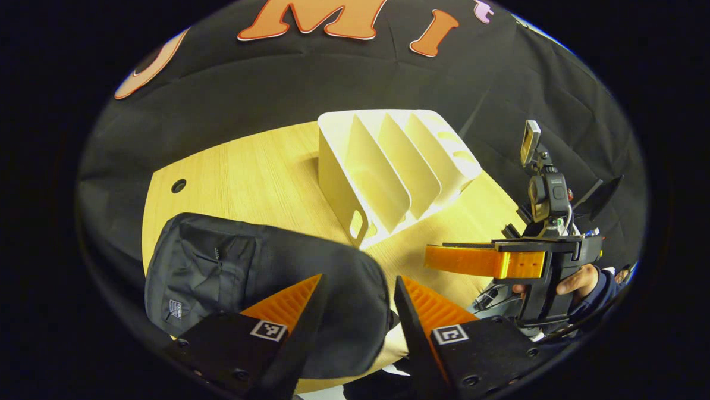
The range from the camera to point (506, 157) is 0.897 meters.
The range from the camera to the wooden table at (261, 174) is 0.451 meters.
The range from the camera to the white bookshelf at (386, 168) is 0.325 meters.
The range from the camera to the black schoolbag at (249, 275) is 0.261 meters.
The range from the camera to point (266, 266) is 0.281 meters.
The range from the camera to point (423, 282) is 0.331 meters.
